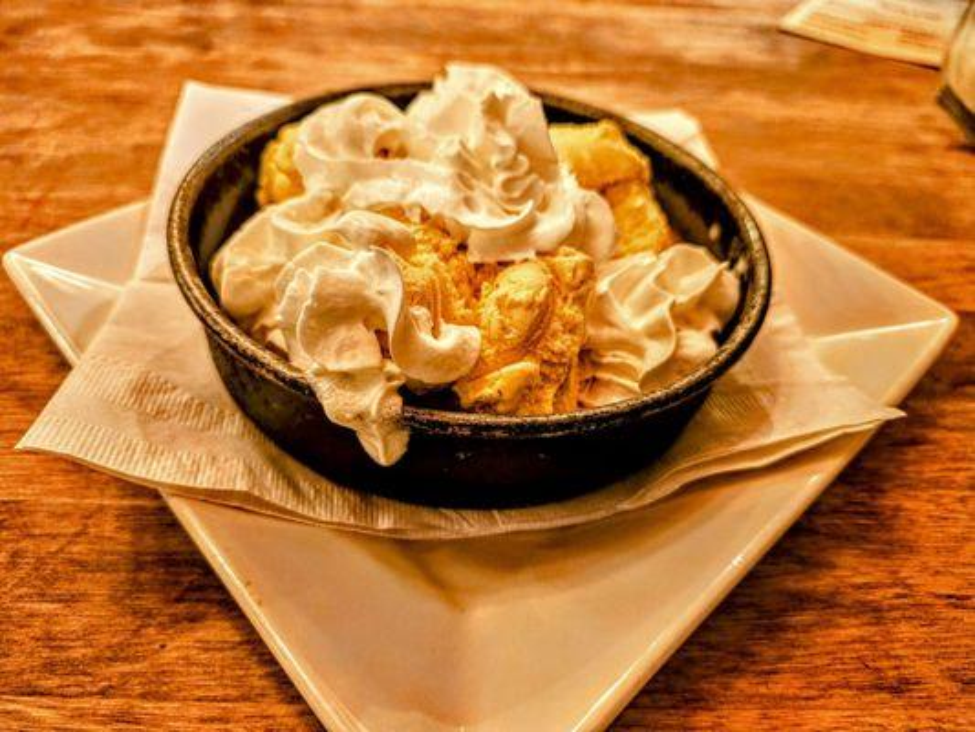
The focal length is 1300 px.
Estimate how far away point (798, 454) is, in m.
0.349
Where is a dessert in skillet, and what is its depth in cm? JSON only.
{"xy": [467, 258], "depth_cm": 33.7}
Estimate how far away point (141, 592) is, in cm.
30.7
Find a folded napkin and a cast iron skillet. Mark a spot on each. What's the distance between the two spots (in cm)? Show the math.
Folded napkin: pixel (238, 465), depth ≈ 32.4 cm
Cast iron skillet: pixel (438, 430), depth ≈ 29.2 cm
Offset in the image plane ≈ 5.2 cm
Depth offset = 32.4 - 29.2 = 3.2 cm
Distance = sqrt(offset in the image plane^2 + depth offset^2) = sqrt(5.2^2 + 3.2^2) = 6.1 cm
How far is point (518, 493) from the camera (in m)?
0.318
